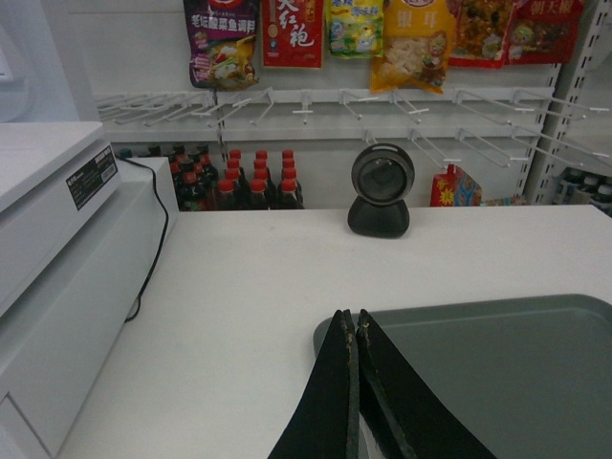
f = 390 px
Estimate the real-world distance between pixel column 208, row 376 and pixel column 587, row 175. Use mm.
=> 1125 mm
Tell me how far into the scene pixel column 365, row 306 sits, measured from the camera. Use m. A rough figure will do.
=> 0.47 m
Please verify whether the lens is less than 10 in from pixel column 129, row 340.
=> no
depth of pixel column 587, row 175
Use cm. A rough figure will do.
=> 105 cm
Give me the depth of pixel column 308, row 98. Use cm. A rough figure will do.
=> 99 cm
